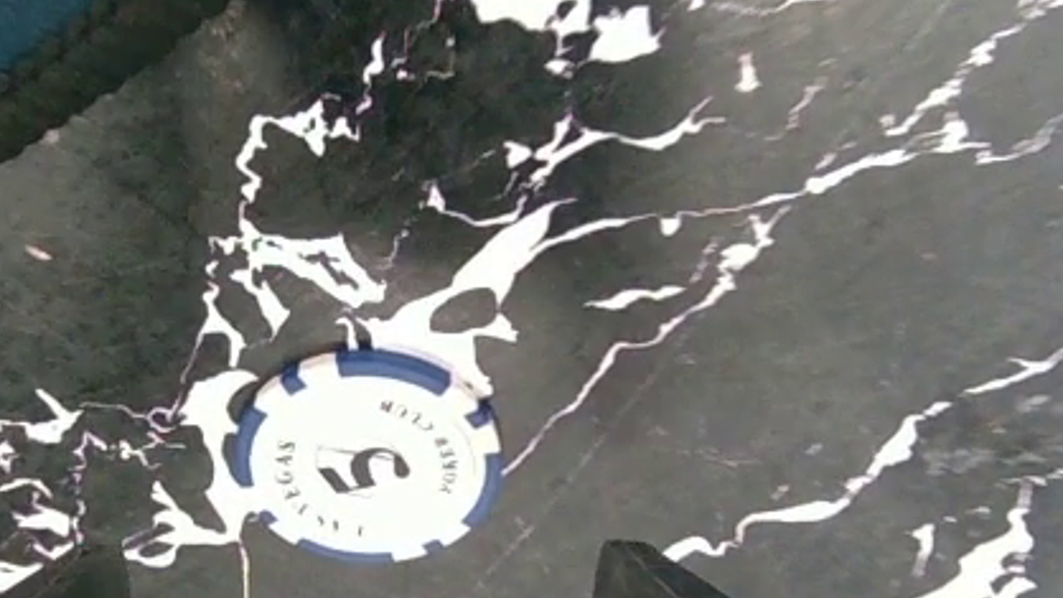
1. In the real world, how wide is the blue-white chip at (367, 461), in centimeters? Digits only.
4.1
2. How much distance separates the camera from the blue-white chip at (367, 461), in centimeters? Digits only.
16.5
